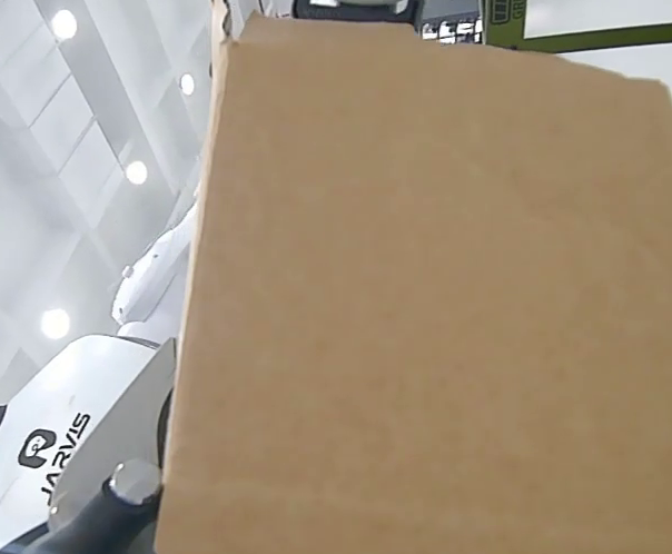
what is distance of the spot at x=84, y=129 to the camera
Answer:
about 412.3cm
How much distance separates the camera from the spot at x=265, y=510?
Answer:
about 5.9cm
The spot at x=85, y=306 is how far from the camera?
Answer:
about 416.7cm
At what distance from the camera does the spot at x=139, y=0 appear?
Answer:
about 457.6cm
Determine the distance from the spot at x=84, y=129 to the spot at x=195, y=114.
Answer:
about 146.6cm
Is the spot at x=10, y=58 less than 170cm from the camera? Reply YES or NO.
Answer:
NO
